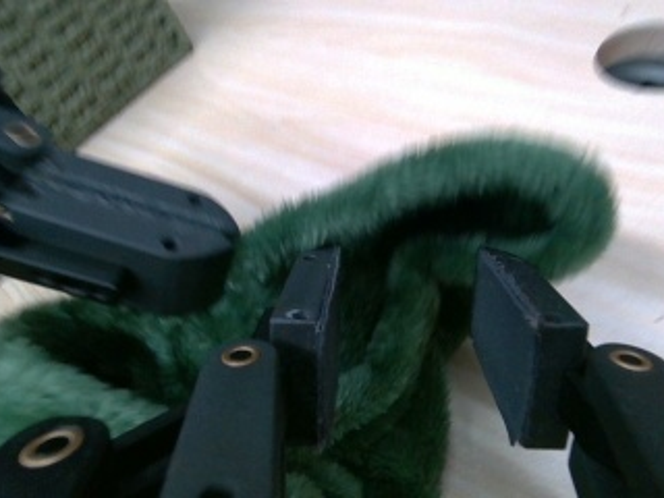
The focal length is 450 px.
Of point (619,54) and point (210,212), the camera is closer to point (210,212).
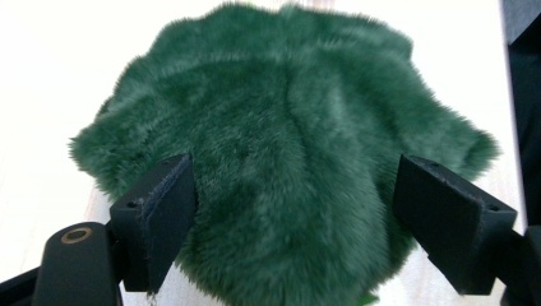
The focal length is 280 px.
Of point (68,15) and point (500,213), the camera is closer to point (500,213).
